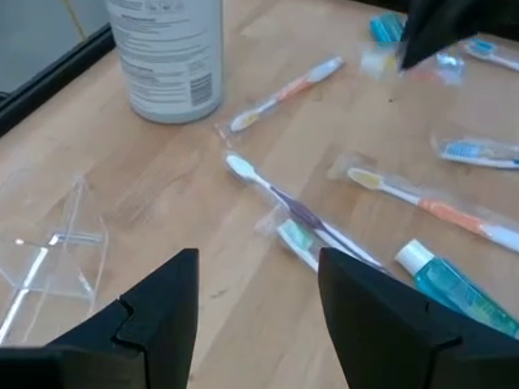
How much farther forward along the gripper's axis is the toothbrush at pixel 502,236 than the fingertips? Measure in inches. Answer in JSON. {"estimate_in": 8.0}
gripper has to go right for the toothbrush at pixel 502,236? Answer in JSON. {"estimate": true}
